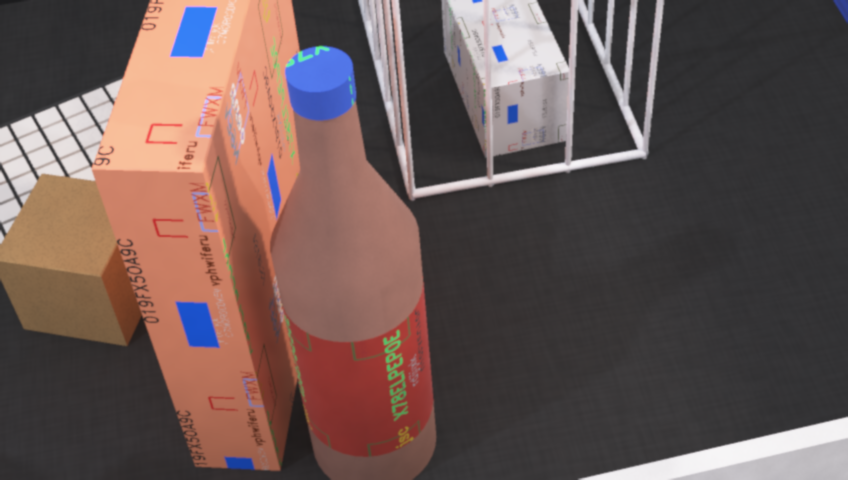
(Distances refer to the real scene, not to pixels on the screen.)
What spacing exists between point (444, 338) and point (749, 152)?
0.272 m

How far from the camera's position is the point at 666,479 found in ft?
2.111

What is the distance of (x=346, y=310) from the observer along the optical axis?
0.651 m

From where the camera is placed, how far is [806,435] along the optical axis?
65.5 centimetres

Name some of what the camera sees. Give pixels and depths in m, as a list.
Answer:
- bottle [351, 288]: 0.642 m

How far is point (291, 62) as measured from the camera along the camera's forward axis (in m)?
0.586

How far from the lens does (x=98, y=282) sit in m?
0.816

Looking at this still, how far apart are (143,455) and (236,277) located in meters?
0.196

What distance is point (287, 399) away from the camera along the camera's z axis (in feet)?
2.660

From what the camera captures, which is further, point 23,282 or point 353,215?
point 23,282

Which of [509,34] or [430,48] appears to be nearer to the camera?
[509,34]

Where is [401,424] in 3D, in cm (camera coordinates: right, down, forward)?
(-1.3, 10.4, 74.0)

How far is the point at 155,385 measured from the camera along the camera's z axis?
2.768 ft

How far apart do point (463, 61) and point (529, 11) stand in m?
0.060

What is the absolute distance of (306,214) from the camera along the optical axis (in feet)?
2.066

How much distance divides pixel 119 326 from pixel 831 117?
530 mm

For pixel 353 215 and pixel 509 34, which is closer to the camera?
pixel 353 215

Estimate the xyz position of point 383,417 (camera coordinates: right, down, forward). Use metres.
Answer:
(-0.022, 0.098, 0.727)
